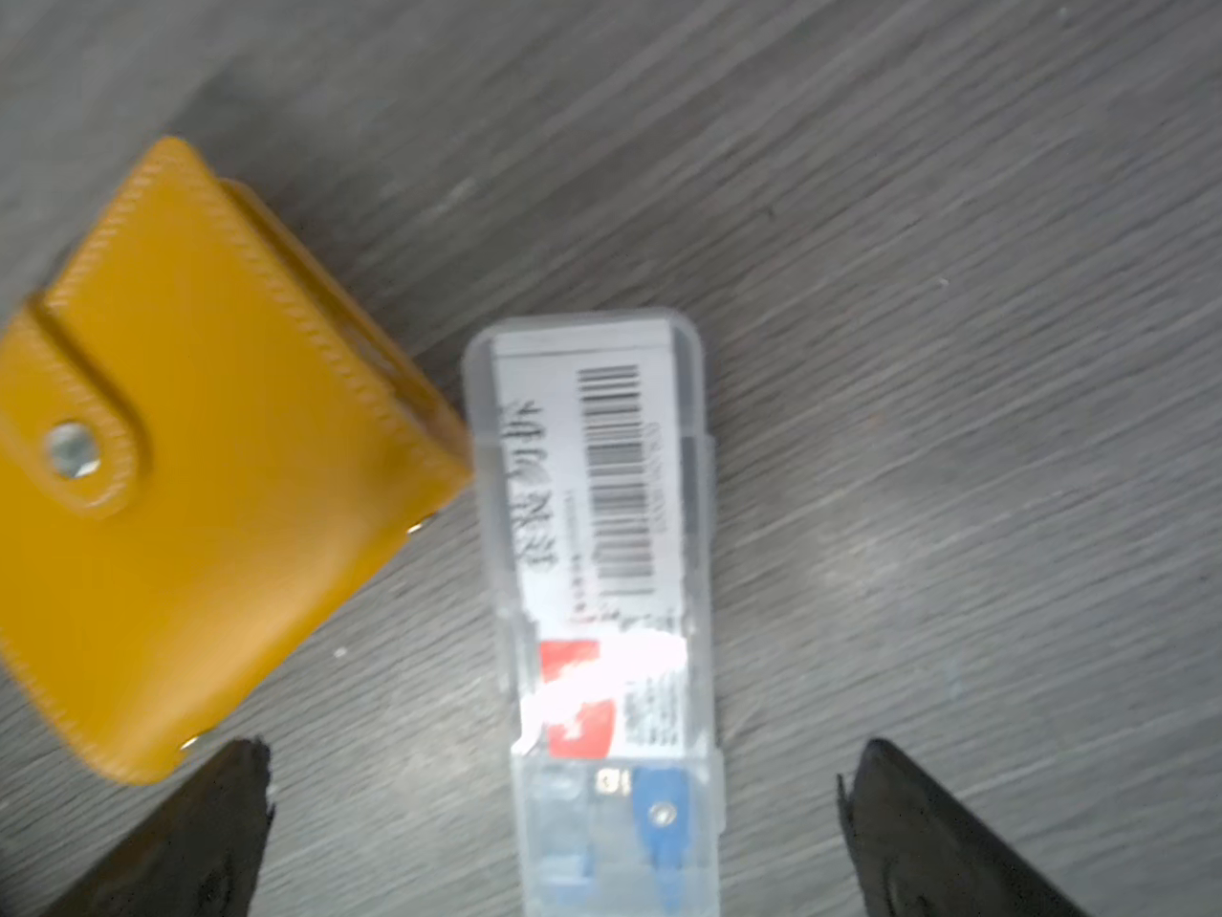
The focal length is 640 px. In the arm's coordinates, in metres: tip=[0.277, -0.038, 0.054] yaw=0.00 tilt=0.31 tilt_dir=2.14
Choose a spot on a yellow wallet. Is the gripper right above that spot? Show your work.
Yellow wallet: pixel (160, 462)
Where the gripper would land: (590, 649)
Error right in the image ~ -0.081 m
Error up in the image ~ 0.033 m
Image right, in the arm's axes = (cos(yaw), sin(yaw)) = (cos(0.00), sin(0.00)) = (1.000, 0.000)
Image up, in the arm's axes = (-sin(yaw), cos(yaw)) = (0.000, 1.000)
Move = error right * image right + error up * image up = -0.081 * (1.000, 0.000) + 0.033 * (0.000, 1.000) = (-0.081, 0.033) m
Target = tip + move = (0.277, -0.038) + (-0.081, 0.033) = (0.196, -0.005) m
Distance to move = sqrt((-0.081)**2 + 0.033**2) = 0.087 m
Lined up (within 0.02 m)? 0.087 >= 0.02, so no
